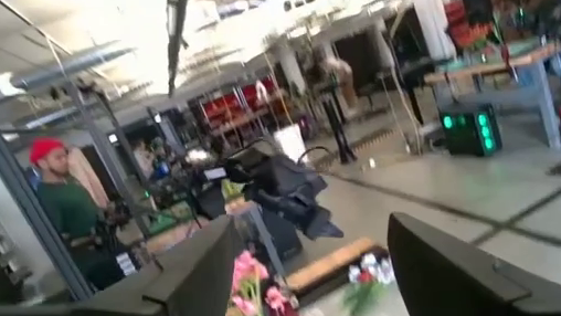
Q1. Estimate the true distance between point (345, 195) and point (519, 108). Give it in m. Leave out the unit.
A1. 1.798

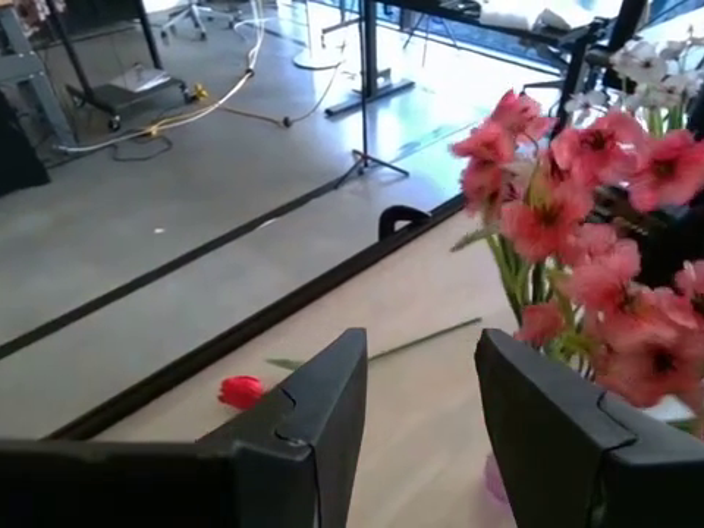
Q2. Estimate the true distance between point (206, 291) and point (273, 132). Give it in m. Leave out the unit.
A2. 1.323

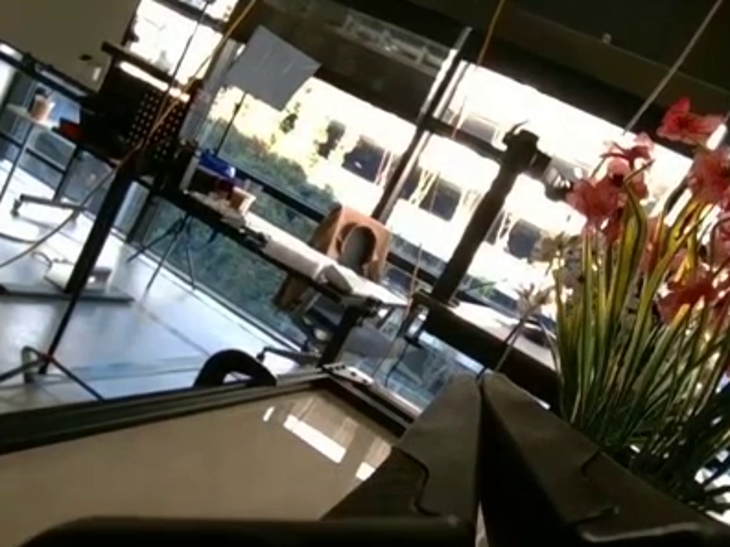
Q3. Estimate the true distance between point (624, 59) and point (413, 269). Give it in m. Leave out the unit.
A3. 1.651

